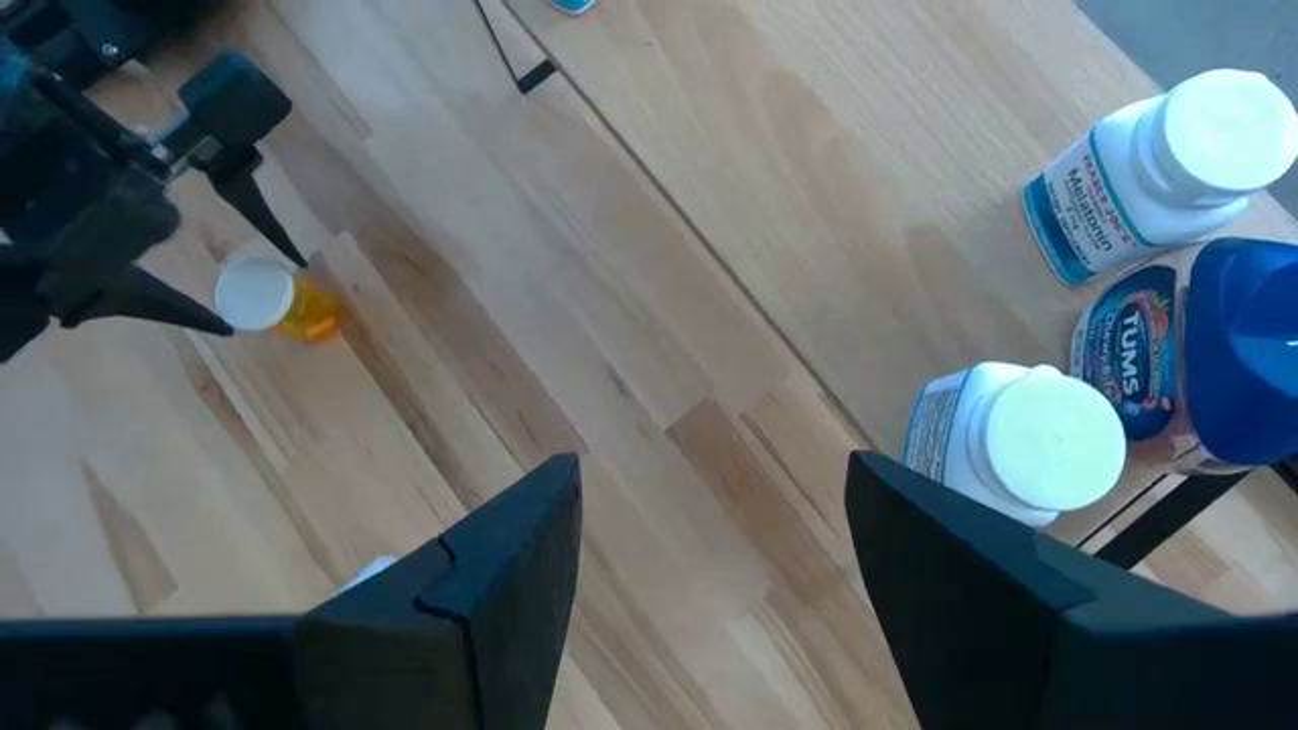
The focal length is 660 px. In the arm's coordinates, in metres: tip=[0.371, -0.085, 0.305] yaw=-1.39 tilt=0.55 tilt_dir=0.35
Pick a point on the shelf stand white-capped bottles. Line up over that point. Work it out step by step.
Shelf stand white-capped bottles: pixel (1025, 439)
Spot straight below the gripper: (730, 485)
Error right in the picture ≈ 0.084 m
Error up in the picture ≈ 0.012 m
Picture right, in the arm's axes = (cos(yaw), sin(yaw)) = (cos(-1.39), sin(-1.39)) = (0.180, -0.984)
Picture up, in the arm's axes = (-sin(yaw), cos(yaw)) = (0.984, 0.180)
Move = error right × picture right + error up × picture up = 0.084 × (0.180, -0.984) + 0.012 × (0.984, 0.180) = (0.027, -0.080) m
New position = tip + move = (0.371, -0.085) + (0.027, -0.080) = (0.398, -0.165) m
Length of the move = √(0.027² + (-0.080)²) = 0.084 m
Already lined up (within 0.02 m)? 0.084 ≥ 0.02, so no
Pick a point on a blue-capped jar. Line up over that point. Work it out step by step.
Blue-capped jar: pixel (1228, 333)
Spot straight below the gripper: (730, 485)
Error right in the picture ≈ 0.143 m
Error up in the picture ≈ 0.042 m
Picture right, in the arm's axes = (cos(yaw), sin(yaw)) = (cos(-1.39), sin(-1.39)) = (0.180, -0.984)
Picture up, in the arm's axes = (-sin(yaw), cos(yaw)) = (0.984, 0.180)
Move = error right × picture right + error up × picture up = 0.143 × (0.180, -0.984) + 0.042 × (0.984, 0.180) = (0.067, -0.133) m
New position = tip + move = (0.371, -0.085) + (0.067, -0.133) = (0.438, -0.218) m
Length of the move = √(0.067² + (-0.133)²) = 0.149 m
Already lined up (within 0.02 m)? 0.149 ≥ 0.02, so no
